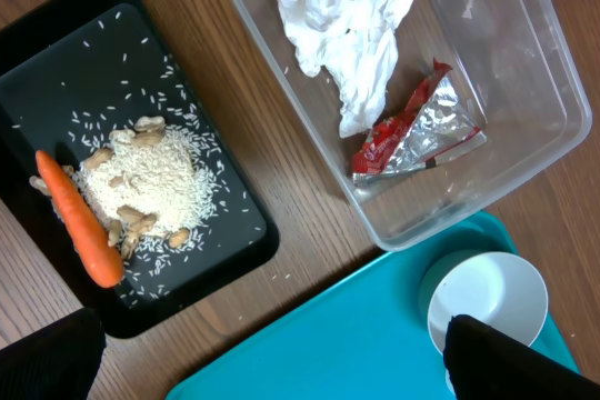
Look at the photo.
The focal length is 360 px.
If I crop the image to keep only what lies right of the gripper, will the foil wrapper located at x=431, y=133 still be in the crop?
Yes

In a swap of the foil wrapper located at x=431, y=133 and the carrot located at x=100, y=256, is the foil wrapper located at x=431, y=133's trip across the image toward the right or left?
Left

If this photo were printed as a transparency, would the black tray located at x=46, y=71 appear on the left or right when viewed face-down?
Right

